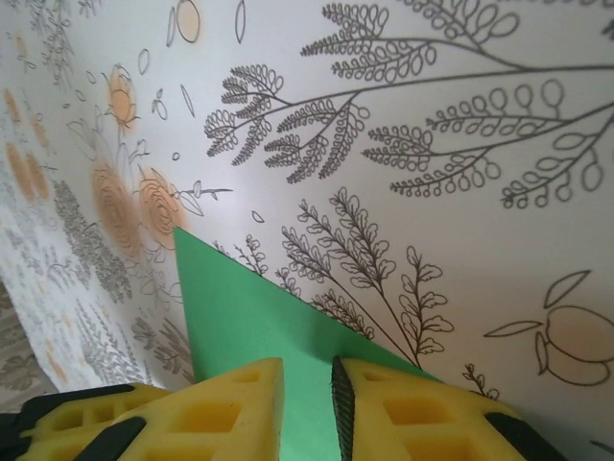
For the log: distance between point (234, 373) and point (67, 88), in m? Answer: Approximately 0.137 metres.
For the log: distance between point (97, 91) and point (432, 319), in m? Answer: Approximately 0.133 metres.
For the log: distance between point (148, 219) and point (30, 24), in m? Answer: Approximately 0.098 metres.
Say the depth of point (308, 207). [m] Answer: Around 0.082 metres.
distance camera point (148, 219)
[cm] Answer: Estimated at 13.8 centimetres.
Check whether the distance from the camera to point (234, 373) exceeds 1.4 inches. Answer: yes
